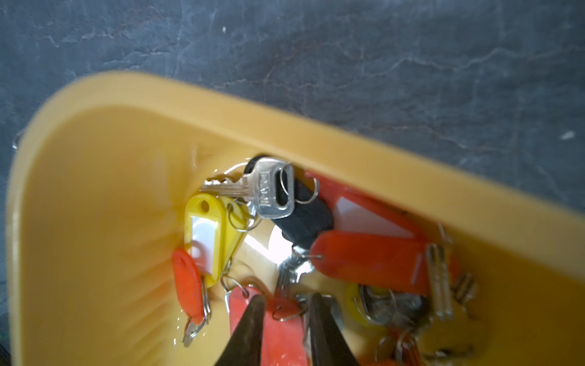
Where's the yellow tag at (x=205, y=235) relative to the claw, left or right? Pretty sure it's left.
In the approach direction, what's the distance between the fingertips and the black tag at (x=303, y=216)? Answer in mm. Something like 9mm.
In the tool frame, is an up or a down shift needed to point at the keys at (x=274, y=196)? It's up in the gripper's frame.
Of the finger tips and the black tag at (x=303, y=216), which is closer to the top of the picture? The black tag at (x=303, y=216) is nearer the top of the picture than the finger tips.
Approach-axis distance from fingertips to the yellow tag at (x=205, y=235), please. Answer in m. Still 0.020m.
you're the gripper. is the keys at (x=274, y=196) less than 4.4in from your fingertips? Yes
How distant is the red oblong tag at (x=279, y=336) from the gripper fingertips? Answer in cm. 2.0cm from the fingertips.
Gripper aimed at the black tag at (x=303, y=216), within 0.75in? No
